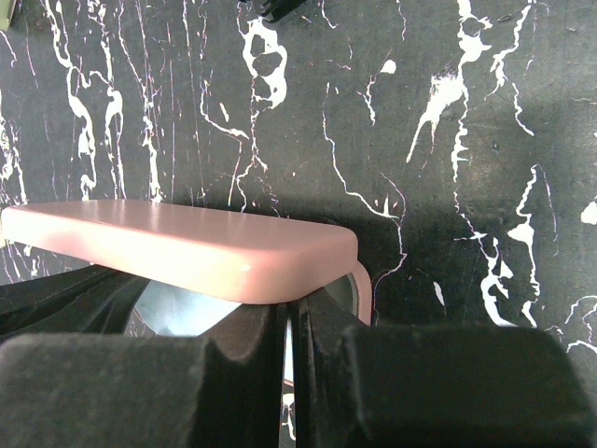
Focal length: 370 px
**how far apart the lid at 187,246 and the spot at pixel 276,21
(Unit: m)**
The vector from the lid at 187,246 to the spot at pixel 276,21 has a length of 0.128 m.

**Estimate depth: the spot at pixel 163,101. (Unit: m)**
The distance between the lens and the spot at pixel 163,101 is 0.221 m.

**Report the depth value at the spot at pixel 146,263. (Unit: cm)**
The depth of the spot at pixel 146,263 is 10.6 cm.

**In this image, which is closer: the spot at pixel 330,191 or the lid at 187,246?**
Of the spot at pixel 330,191 and the lid at 187,246, the one in front from the camera's view is the lid at 187,246.

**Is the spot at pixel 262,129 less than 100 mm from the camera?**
No.

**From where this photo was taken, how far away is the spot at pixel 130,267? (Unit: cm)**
The z-distance from the camera to the spot at pixel 130,267 is 11.1 cm.

